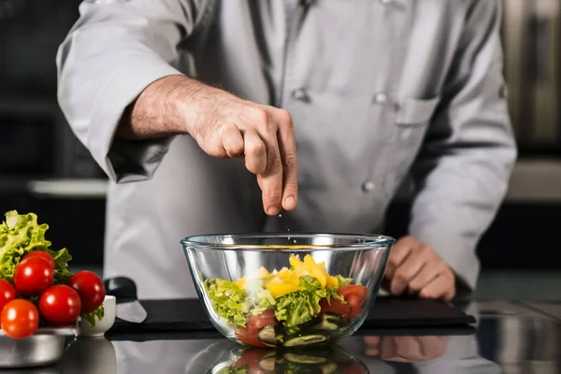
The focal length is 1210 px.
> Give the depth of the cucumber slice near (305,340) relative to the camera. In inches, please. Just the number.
46.5
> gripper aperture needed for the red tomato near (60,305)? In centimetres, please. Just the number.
3.9
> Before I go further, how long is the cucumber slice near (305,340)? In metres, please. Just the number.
0.041
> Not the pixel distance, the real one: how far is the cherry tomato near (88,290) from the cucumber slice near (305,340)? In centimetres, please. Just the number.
21.7
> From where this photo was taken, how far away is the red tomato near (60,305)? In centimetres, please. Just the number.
111.3
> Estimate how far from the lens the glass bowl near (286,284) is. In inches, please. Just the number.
44.9
